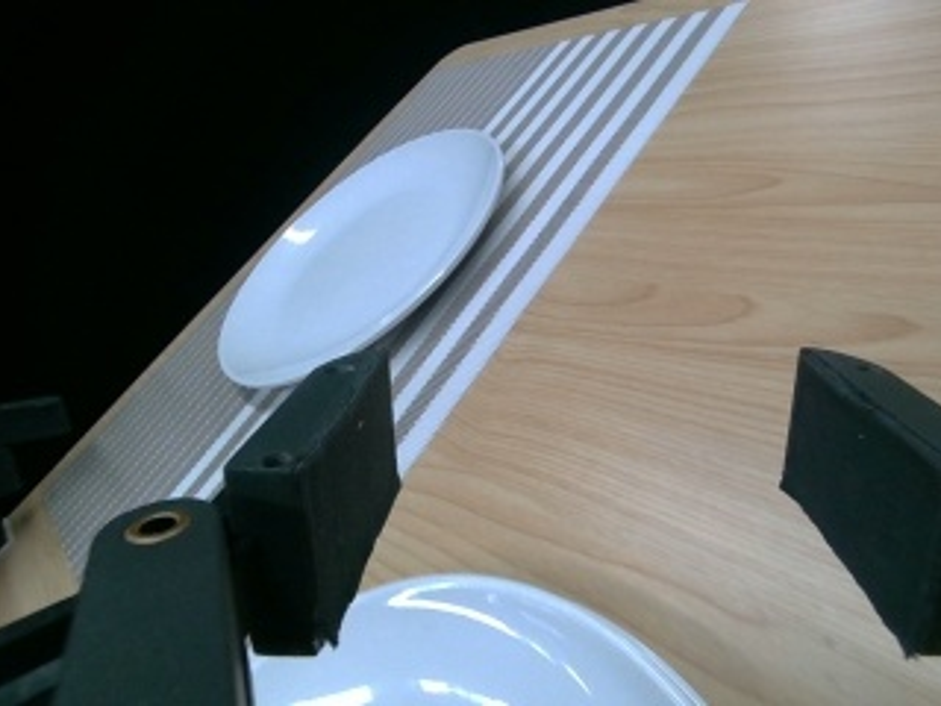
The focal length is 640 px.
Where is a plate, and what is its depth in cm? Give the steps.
Pixel: (369, 248)
Edges: (225, 367), (498, 148)
Size in pixels = sqrt((498 - 225)^2 + (367 - 148)^2) = 350 px
True size ≈ 20.1 cm
Distance = focal length * true size / size in pixels = 640 * 20.1 / 350 = 36.8 cm
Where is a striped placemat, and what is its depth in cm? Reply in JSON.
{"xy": [574, 98], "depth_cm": 39.2}
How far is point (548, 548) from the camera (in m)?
0.20
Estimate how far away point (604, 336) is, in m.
0.25
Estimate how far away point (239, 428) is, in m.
0.35
